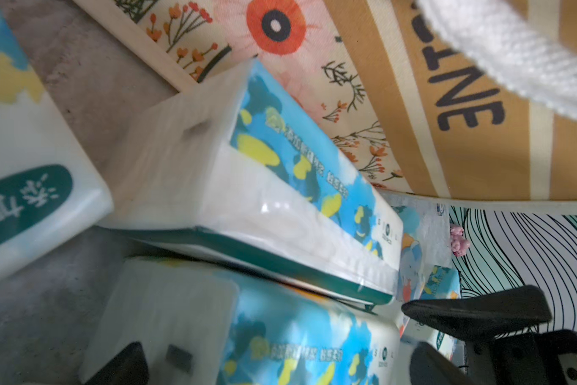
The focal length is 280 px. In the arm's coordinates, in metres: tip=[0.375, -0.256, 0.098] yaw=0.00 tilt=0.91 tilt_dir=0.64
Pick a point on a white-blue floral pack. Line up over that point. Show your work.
White-blue floral pack: at (185, 317)
Spot straight below the gripper: (279, 350)
Offset right in the picture ≈ -0.023 m
Offset up in the picture ≈ 0.011 m
Picture right, in the arm's axes = (cos(yaw), sin(yaw)) = (cos(0.00), sin(0.00)) = (1.000, 0.000)
Picture up, in the arm's axes = (-sin(yaw), cos(yaw)) = (0.000, 1.000)
Move = offset right · picture right + offset up · picture up = -0.023 · (1.000, 0.000) + 0.011 · (0.000, 1.000) = (-0.023, 0.011) m
Target = tip + move = (0.375, -0.256) + (-0.023, 0.011) = (0.352, -0.245) m
Length of the move = √((-0.023)² + 0.011²) = 0.025 m
Already lined up (within 0.02 m)? 0.025 ≥ 0.02, so no
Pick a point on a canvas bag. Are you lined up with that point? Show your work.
Canvas bag: at (450, 106)
Spot straight below the gripper: (279, 350)
Offset right in the picture ≈ 0.098 m
Offset up in the picture ≈ 0.092 m
Picture right, in the arm's axes = (cos(yaw), sin(yaw)) = (cos(0.00), sin(0.00)) = (1.000, 0.000)
Picture up, in the arm's axes = (-sin(yaw), cos(yaw)) = (0.000, 1.000)
Move = offset right · picture right + offset up · picture up = 0.098 · (1.000, 0.000) + 0.092 · (0.000, 1.000) = (0.098, 0.092) m
Target = tip + move = (0.375, -0.256) + (0.098, 0.092) = (0.473, -0.164) m
Length of the move = √(0.098² + 0.092²) = 0.134 m
Lined up (within 0.02 m)? 0.134 ≥ 0.02, so no
